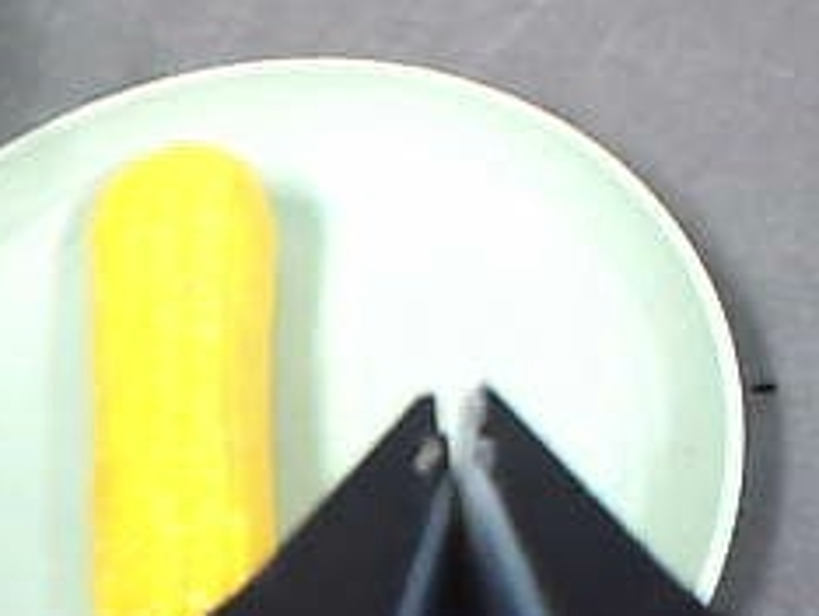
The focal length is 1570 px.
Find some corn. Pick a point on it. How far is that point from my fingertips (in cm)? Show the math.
Where the fingertips would meet: pixel (456, 432), depth ≈ 13.4 cm
Corn: pixel (187, 222), depth ≈ 33.4 cm
Forward = object depth − fingertip depth = 33.4 − 13.4 = 20.0 cm
Right of the fingertips ≈ -5.7 cm
Down from the fingertips ≈ -0.6 cm
Distance = √(forward² + right² + down²) = √(20.0² + (-5.7)² + (-0.6)²) = 20.8 cm
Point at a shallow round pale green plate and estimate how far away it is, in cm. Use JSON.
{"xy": [474, 246], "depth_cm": 36.6}
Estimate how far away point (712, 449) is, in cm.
30.6
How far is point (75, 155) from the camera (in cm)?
37.8
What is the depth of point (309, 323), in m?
0.359
